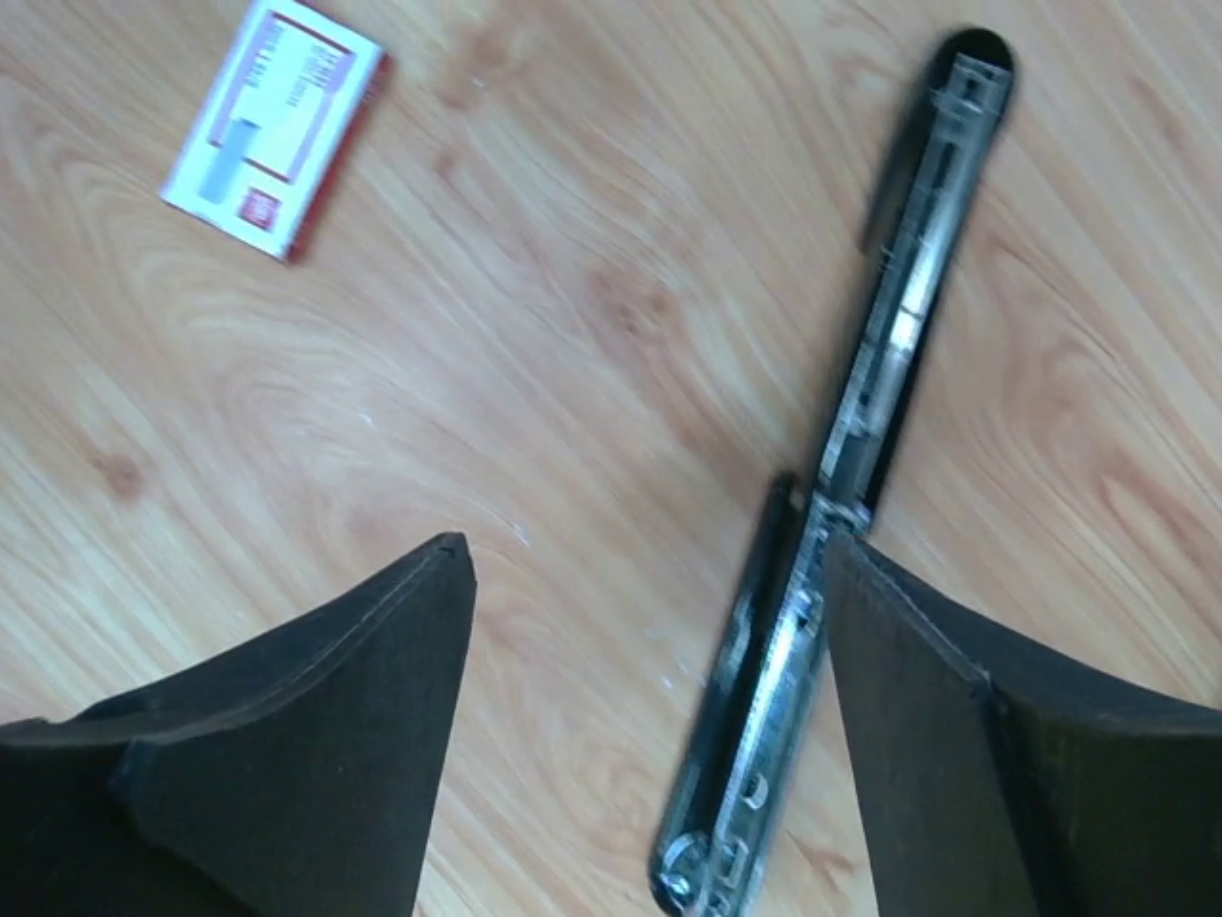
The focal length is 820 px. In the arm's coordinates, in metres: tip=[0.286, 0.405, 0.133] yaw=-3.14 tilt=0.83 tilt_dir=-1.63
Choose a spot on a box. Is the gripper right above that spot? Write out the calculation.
Box: at (294, 85)
Going straight down, the gripper lands at: (612, 492)
Gap right in the picture ≈ -0.091 m
Gap up in the picture ≈ 0.122 m
Picture right, in the arm's axes = (cos(yaw), sin(yaw)) = (cos(-3.14), sin(-3.14)) = (-1.000, -0.002)
Picture up, in the arm's axes = (-sin(yaw), cos(yaw)) = (0.002, -1.000)
Move = gap right × picture right + gap up × picture up = -0.091 × (-1.000, -0.002) + 0.122 × (0.002, -1.000) = (0.091, -0.122) m
New position = tip + move = (0.286, 0.405) + (0.091, -0.122) = (0.377, 0.283) m
Distance to move = √(0.091² + (-0.122)²) = 0.152 m
Lined up (within 0.02 m)? 0.152 ≥ 0.02, so no
